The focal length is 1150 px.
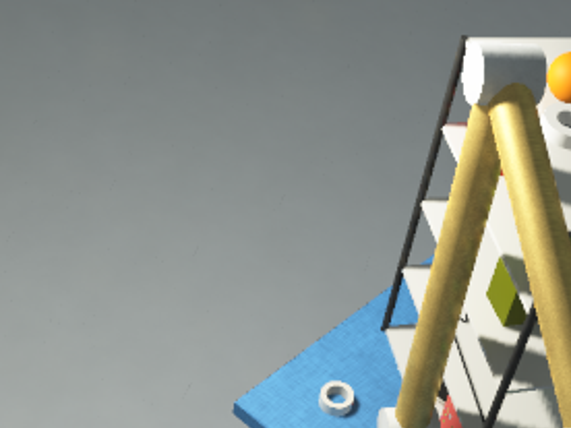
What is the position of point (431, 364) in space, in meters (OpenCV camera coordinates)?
(0.175, 0.184, 1.396)

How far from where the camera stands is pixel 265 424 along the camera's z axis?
1622 mm

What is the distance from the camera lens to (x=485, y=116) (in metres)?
1.171

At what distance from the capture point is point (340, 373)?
5.584 ft

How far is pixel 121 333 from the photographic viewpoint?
2.873 meters

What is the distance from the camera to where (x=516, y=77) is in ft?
3.714

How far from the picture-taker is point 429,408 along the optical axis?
4.759 feet

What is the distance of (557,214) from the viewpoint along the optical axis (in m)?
1.096

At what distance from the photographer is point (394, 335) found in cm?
175.7

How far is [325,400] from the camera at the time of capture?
1640 millimetres
